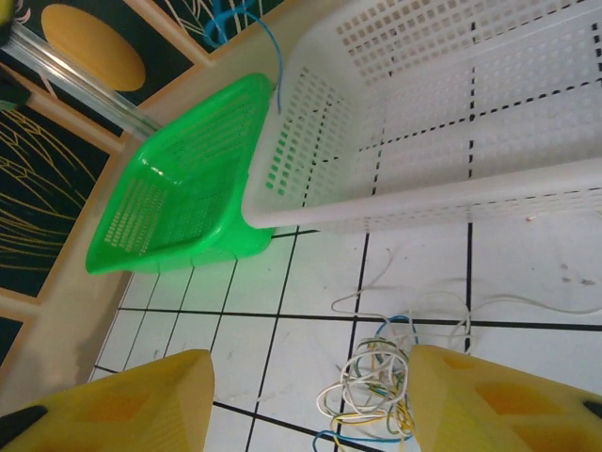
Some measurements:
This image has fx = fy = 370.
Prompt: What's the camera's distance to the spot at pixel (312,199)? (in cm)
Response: About 39.0cm.

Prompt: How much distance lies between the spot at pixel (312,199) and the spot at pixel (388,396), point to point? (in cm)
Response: About 20.0cm.

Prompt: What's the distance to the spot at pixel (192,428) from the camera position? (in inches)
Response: About 3.1in.

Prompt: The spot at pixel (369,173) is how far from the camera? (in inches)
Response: About 16.0in.

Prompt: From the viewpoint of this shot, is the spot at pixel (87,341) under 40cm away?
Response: No.

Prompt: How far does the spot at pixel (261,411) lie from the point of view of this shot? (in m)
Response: About 0.361m.

